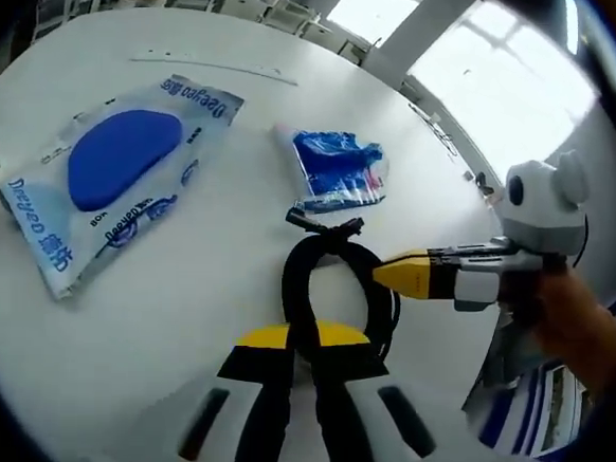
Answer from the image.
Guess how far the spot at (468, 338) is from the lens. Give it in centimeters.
Looks like 24.0cm.
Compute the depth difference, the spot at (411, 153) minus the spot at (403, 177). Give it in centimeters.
It's 10.6cm farther away.
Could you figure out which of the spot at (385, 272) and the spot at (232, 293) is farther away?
It's the spot at (385, 272).
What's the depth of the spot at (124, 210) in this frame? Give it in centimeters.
Close to 10.2cm.
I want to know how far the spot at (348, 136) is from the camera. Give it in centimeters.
About 27.3cm from the camera.
